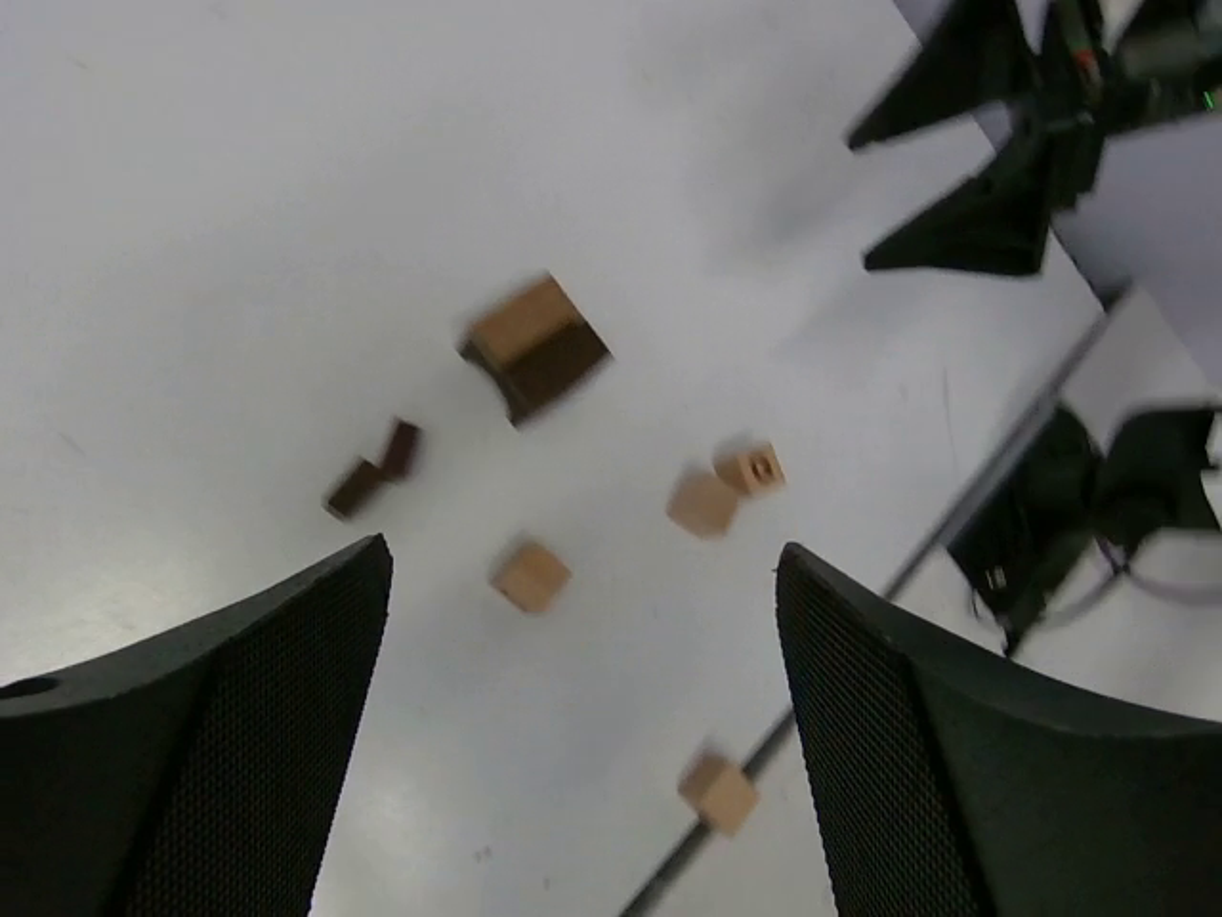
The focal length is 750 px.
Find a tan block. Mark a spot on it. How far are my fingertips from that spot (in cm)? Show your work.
Where the fingertips would meet: at (578, 552), depth ~ 14.9 cm
Tan block: at (701, 507), depth ~ 45.4 cm
Ahead = object depth - fingertip depth = 45.4 - 14.9 = 30.5 cm
Right of the fingertips ~ 6.2 cm
Down from the fingertips ~ 0.9 cm
Total distance = sqrt(ahead**2 + right**2 + down**2) = sqrt(30.5**2 + 6.2**2 + 0.9**2) = 31.1 cm
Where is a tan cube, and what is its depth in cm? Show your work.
Pixel: (715, 788)
Edge pixels: (691, 769), (746, 816)
Span in pixels = sqrt((746 - 691)**2 + (816 - 769)**2) = 72 px
Actual span ~ 4.0 cm
Depth = focal length * actual span / span in pixels = 750 * 4.0 / 72 = 41.7 cm
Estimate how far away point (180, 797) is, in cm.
7.9
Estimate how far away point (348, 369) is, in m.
0.416
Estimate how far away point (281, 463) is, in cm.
39.3
